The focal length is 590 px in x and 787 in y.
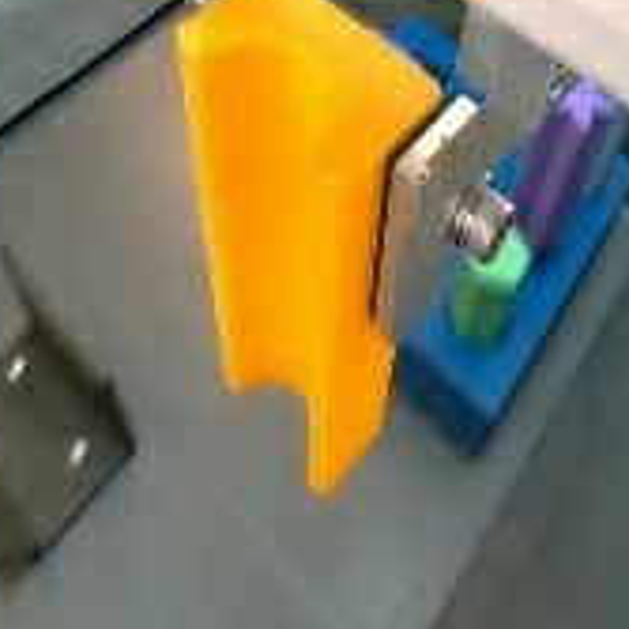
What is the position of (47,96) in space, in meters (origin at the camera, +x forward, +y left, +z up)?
(0.571, 0.263, 0.161)

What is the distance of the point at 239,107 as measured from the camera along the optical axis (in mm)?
129

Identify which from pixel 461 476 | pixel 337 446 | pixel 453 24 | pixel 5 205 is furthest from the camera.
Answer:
pixel 453 24

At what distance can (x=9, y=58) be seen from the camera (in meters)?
0.545

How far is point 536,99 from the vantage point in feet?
0.318

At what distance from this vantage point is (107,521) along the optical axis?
15.29 inches

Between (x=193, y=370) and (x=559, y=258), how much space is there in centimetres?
27.8

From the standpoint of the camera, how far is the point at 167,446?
1.359ft

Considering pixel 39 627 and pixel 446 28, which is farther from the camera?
pixel 446 28

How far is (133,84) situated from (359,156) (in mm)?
536

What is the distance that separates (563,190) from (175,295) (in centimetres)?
29.1

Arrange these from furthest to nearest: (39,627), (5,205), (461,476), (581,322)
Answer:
1. (5,205)
2. (581,322)
3. (461,476)
4. (39,627)

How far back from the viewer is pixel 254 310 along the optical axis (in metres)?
0.170

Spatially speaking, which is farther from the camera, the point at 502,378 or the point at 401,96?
the point at 502,378

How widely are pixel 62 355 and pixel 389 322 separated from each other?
339mm

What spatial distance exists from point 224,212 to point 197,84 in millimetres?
28

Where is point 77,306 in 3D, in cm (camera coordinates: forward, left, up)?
(46.4, 19.0, 0.4)

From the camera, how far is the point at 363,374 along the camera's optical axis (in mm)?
156

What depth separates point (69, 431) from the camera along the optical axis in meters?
0.410

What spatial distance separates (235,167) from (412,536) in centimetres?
30.2

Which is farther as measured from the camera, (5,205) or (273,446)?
(5,205)

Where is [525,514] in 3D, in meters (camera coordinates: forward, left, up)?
(0.377, -0.135, -0.096)

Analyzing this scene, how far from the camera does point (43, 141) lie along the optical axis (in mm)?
545
